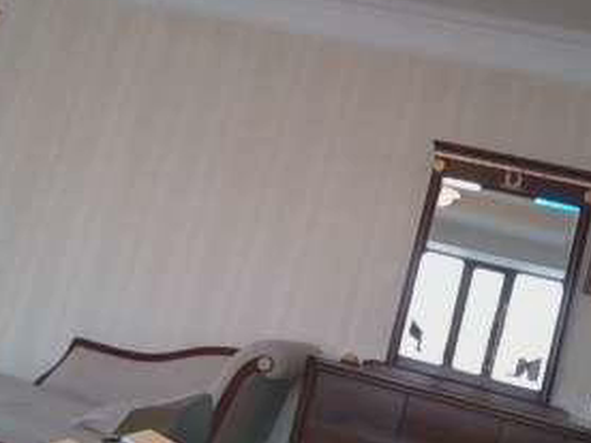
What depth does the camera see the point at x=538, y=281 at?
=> 3482 millimetres
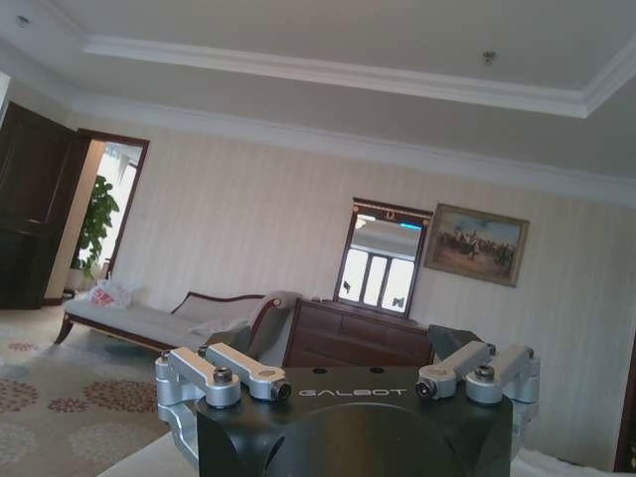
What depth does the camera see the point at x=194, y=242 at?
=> 3900 millimetres
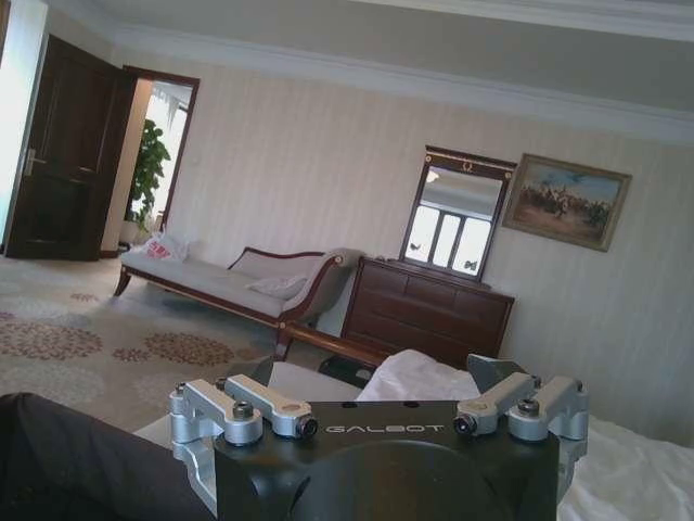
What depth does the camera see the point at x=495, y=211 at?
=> 3444 millimetres
